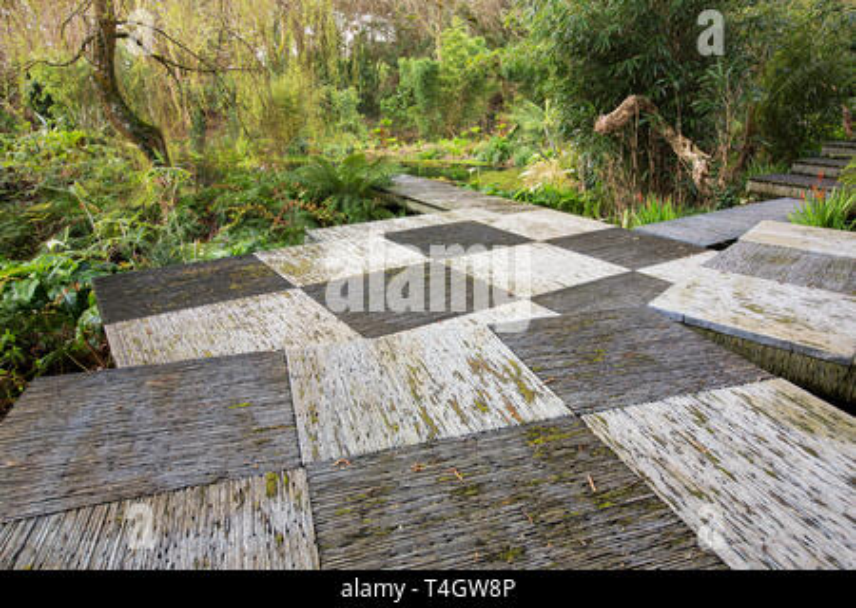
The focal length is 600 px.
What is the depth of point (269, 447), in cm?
196.0
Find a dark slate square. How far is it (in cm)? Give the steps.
Location: (499, 506)
Edge pixels: (312, 502), (689, 529)
Size in the image = √((689 - 312)² + (529 - 502)²) = 378 px
Physical size ≈ 105.0 cm
Distance = focal length · physical size / size in the image = 600 · 105.0 / 378 = 166.7 cm
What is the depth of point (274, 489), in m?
1.763
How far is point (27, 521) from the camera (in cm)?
165.4
